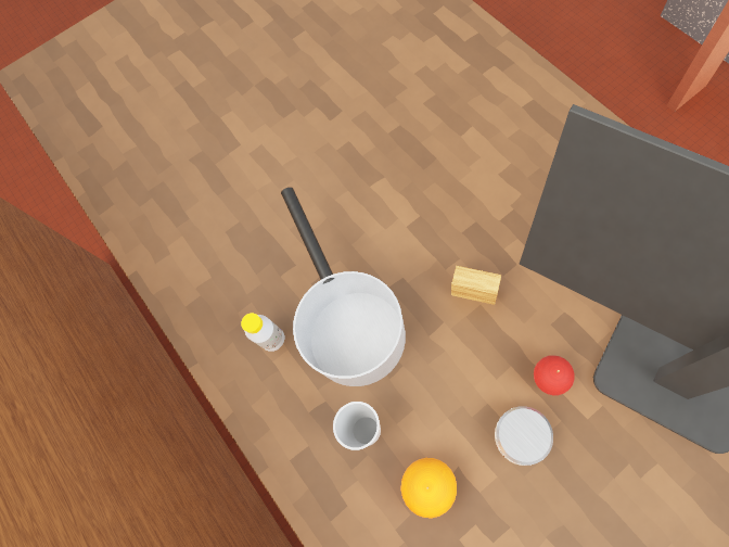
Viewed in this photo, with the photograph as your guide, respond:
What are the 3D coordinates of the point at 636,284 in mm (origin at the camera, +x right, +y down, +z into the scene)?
(334, 14, 626)

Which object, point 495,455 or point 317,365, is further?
point 317,365

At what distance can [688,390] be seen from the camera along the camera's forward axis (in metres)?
0.747

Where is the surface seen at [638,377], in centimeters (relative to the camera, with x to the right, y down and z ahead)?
(43.1, 16.4, 80.2)

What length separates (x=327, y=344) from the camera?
90.6cm

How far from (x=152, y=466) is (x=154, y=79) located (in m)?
0.828

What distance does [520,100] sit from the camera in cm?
102.7

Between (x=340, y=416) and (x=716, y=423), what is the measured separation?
1.863 ft

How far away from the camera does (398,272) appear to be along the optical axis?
3.073 ft

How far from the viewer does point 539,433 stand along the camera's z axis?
2.538 ft

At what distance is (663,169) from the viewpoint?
1.429 feet

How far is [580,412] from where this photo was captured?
807 millimetres

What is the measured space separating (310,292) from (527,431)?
0.397 metres

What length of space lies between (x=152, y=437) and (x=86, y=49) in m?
0.894

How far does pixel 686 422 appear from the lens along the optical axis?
2.521 ft

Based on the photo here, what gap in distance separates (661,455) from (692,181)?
519mm

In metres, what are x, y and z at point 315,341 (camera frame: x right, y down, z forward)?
(-0.083, 0.116, 0.911)

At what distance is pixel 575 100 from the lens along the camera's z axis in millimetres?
1009

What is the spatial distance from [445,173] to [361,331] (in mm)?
342
